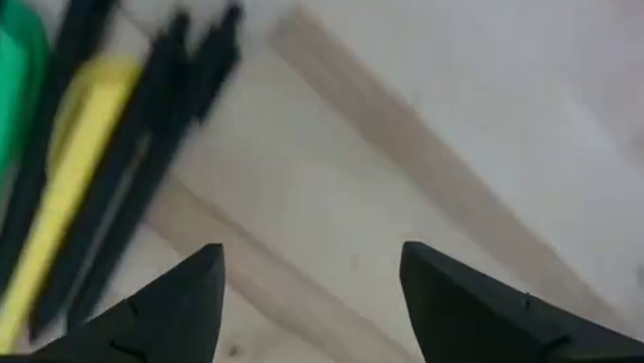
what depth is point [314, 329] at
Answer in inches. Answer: 7.2 inches
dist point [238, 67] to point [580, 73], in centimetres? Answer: 12.4 centimetres
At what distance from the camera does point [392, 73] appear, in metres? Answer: 0.159 metres
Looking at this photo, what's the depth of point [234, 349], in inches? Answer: 7.1 inches
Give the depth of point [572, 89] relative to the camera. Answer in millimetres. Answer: 168 millimetres
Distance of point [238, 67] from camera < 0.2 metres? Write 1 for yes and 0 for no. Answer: 1
